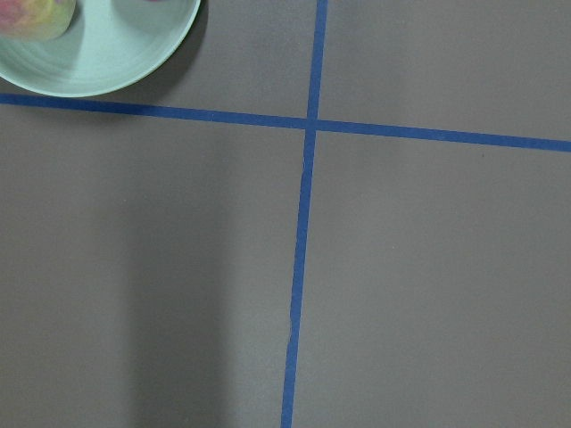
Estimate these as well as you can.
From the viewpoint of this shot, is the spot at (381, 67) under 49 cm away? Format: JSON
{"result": true}
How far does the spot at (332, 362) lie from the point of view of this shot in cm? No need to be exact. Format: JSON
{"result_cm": 39}
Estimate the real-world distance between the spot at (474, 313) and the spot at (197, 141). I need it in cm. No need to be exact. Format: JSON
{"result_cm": 31}
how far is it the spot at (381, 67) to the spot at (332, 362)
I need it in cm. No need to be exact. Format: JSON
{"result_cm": 28}
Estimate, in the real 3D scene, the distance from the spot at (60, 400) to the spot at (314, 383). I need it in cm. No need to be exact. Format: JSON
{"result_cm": 24}
